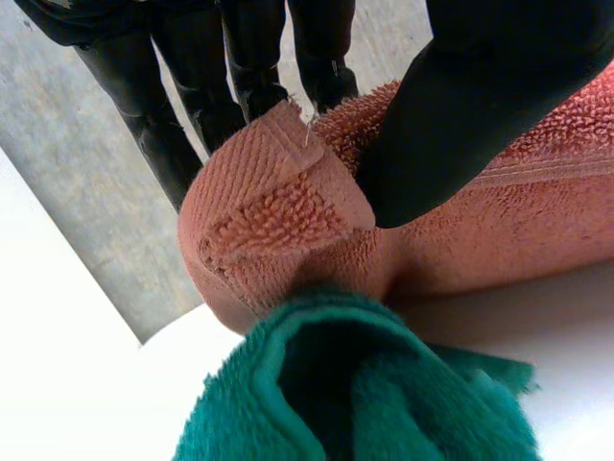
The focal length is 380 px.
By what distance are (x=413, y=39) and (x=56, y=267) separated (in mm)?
665

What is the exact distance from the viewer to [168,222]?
1.932 ft

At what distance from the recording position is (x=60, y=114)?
0.543 m

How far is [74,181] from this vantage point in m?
0.561

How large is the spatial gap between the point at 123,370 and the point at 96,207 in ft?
0.837

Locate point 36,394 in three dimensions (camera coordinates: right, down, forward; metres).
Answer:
(-0.402, 0.239, 0.554)

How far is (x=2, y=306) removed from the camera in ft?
1.713

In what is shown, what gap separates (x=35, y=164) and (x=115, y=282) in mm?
209

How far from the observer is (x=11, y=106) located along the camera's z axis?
531 mm

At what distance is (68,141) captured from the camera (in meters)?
0.550

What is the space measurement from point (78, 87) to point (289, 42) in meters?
0.317

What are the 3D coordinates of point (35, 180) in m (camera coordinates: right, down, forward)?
(-0.403, -0.079, 0.552)

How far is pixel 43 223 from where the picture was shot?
0.556 meters

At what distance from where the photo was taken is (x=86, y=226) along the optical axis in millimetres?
575

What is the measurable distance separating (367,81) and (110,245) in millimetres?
487

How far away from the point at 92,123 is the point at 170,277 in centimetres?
25.7

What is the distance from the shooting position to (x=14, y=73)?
0.526 m

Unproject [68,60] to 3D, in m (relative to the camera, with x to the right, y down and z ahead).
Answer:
(-0.342, -0.247, 0.533)
